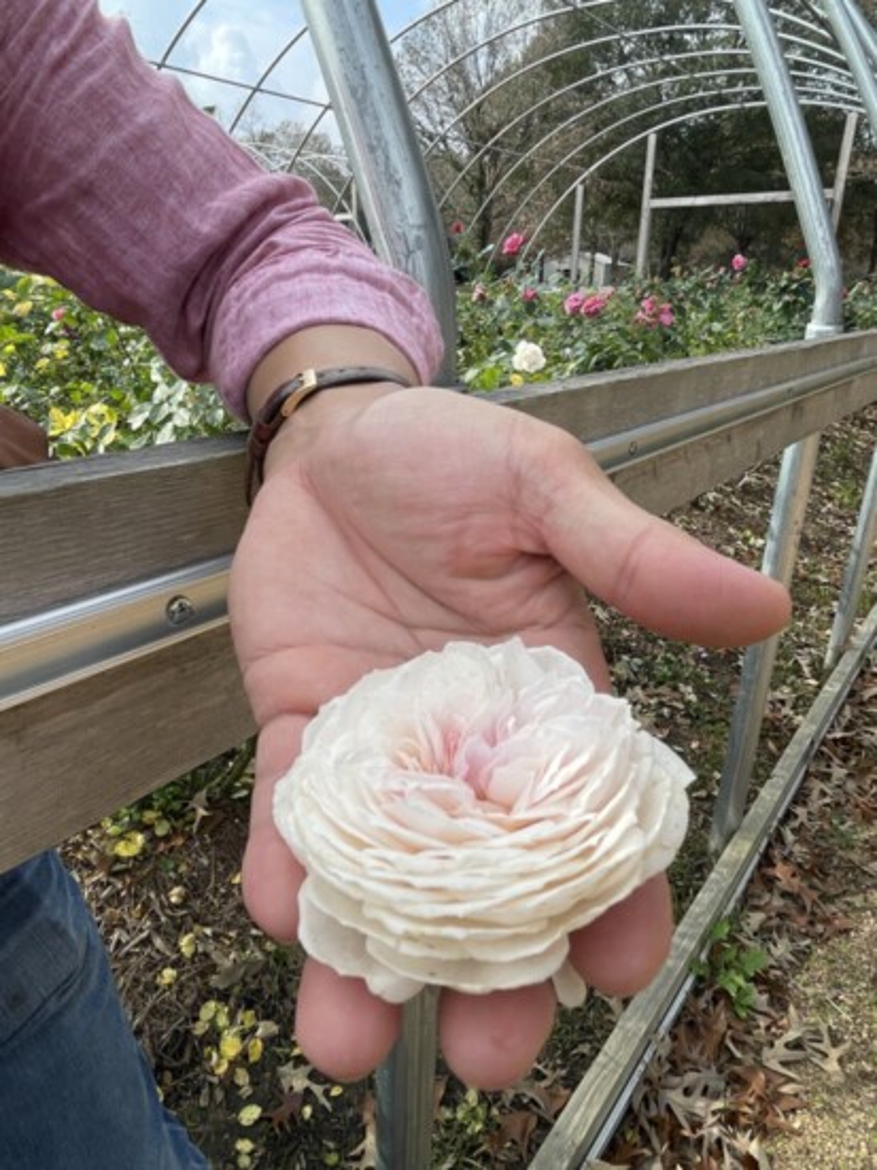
Query: Between the brown leather bracelet at <294, 402> and the white rose flower at <474, 818>, how far is it? Report lengths in inches.
Result: 6.7 in.
Query: Which of the two, the white rose flower at <474, 818> or the brown leather bracelet, is further from the camera?
Result: The brown leather bracelet.
Query: Exceeds 2 in in width: the white rose flower at <474, 818>? Write 1 for yes and 0 for no.
Result: 1
